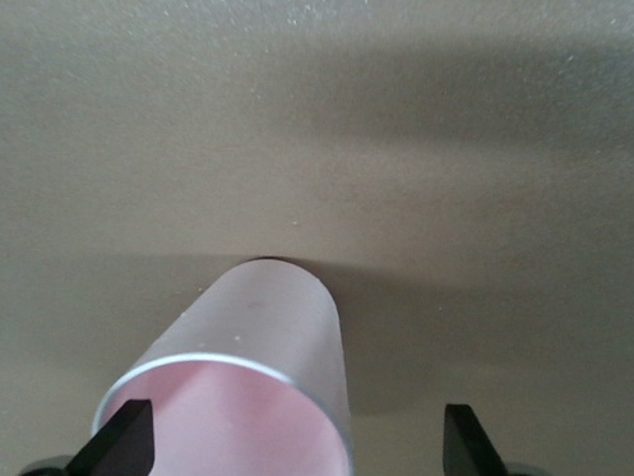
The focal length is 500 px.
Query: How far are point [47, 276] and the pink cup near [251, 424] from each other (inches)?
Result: Approximately 4.5 in
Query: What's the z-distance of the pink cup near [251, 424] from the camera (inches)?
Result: Approximately 7.6 in
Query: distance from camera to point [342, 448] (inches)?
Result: Approximately 5.8 in
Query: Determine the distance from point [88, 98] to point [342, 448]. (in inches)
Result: Approximately 6.1 in
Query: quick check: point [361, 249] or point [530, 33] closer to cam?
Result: Point [530, 33]
